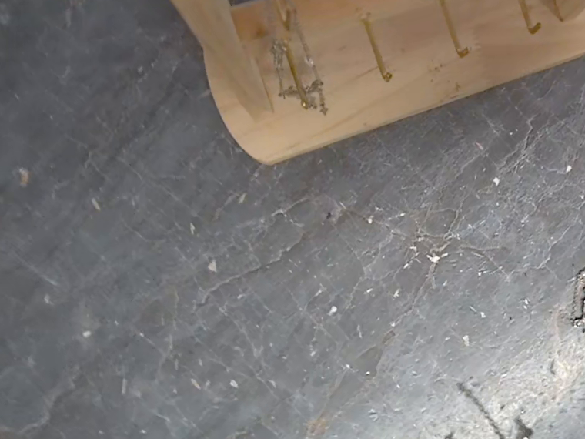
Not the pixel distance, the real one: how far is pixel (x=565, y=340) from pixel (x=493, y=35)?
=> About 197mm.
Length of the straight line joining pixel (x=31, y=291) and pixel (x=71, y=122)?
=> I'd say 93mm.
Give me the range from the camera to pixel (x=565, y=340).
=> 315mm or so.
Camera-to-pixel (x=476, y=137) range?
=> The camera is 326mm from pixel (x=476, y=137).
